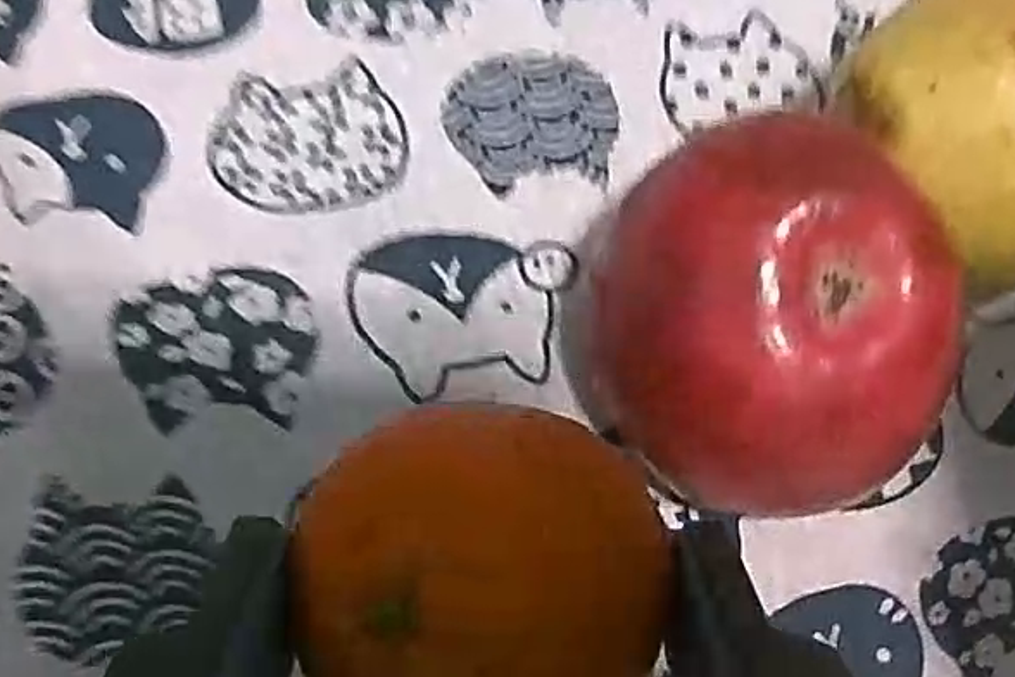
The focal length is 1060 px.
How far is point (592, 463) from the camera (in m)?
0.113
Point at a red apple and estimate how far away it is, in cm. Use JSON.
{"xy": [770, 294], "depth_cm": 16.3}
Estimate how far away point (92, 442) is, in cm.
18.0
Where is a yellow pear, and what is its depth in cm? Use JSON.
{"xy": [1000, 92], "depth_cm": 18.8}
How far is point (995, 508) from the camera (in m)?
0.212
